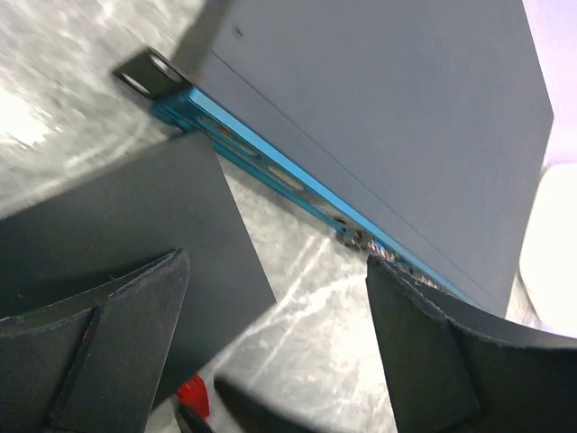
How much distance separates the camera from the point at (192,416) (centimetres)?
16.5
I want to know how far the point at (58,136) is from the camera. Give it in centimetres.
13.9
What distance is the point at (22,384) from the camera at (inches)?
2.4
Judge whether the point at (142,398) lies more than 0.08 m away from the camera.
Yes
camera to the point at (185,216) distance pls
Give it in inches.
6.0
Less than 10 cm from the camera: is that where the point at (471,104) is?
No
